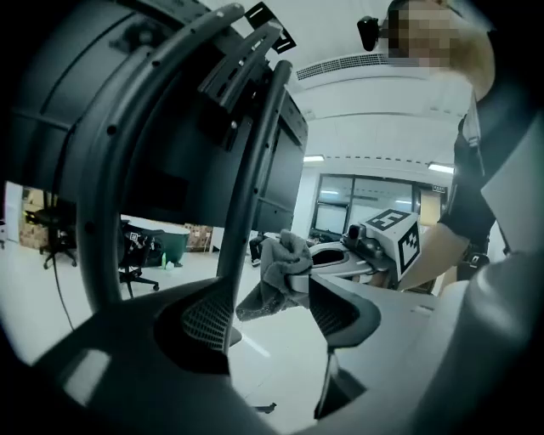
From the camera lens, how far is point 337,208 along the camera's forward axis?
3382mm

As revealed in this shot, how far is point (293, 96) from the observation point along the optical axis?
4.316ft

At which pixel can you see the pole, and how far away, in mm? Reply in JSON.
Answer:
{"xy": [246, 213], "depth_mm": 227}

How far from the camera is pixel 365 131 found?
71.73 inches

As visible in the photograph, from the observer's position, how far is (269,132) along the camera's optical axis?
234 millimetres

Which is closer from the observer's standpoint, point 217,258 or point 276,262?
point 276,262

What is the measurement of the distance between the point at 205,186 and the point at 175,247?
2.036 m

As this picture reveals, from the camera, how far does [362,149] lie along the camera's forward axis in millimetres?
2382

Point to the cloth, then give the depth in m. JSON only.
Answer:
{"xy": [280, 272], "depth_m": 0.133}

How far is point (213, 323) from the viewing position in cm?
6.3

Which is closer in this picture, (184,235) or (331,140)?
(184,235)

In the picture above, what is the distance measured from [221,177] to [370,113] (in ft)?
6.951

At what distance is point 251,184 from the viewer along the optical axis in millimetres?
225

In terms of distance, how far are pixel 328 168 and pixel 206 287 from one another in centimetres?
405.1

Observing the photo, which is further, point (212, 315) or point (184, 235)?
point (184, 235)

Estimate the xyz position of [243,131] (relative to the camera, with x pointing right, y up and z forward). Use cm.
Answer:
(-7.3, 21.9, 29.8)

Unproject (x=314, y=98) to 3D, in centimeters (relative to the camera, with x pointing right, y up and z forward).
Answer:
(55.3, 148.6, 125.3)

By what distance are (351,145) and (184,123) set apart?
3.266 meters

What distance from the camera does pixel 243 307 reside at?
0.415ft
